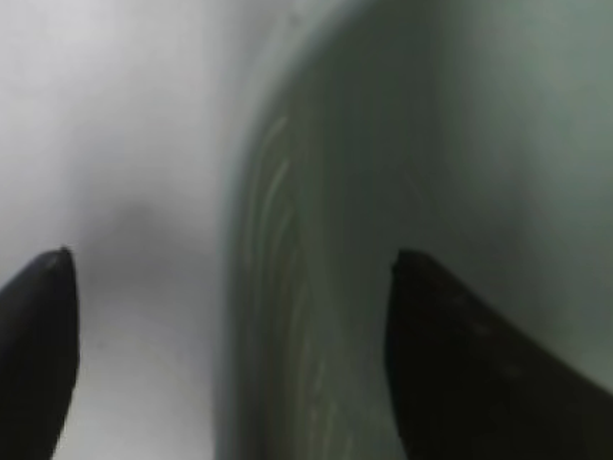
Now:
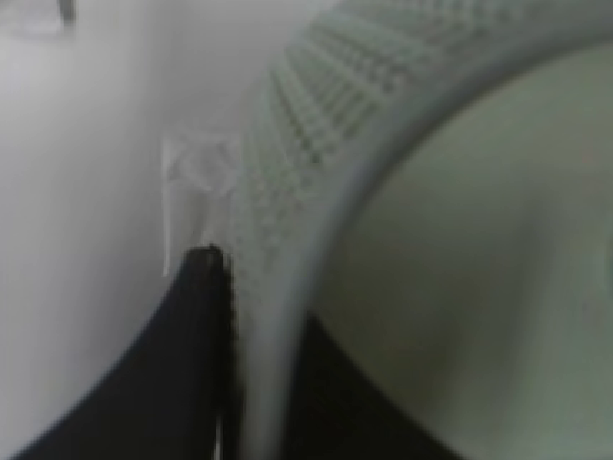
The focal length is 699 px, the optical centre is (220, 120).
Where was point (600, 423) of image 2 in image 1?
out of view
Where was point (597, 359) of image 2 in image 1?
out of view
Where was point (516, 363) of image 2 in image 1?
out of view
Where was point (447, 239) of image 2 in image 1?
out of view
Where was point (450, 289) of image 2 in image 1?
out of view
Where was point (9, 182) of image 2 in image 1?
out of view
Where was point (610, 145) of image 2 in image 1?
out of view
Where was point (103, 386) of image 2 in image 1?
on the gripper
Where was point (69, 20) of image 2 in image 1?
out of view
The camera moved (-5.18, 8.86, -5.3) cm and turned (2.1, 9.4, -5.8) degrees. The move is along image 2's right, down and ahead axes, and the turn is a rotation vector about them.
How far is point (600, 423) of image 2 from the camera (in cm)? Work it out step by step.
Match in image 1: out of view, so can't triangulate
Estimated depth ≈ 16.7 cm
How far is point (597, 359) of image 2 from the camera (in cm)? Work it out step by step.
Match in image 1: out of view, so can't triangulate
Estimated depth ≈ 16.5 cm
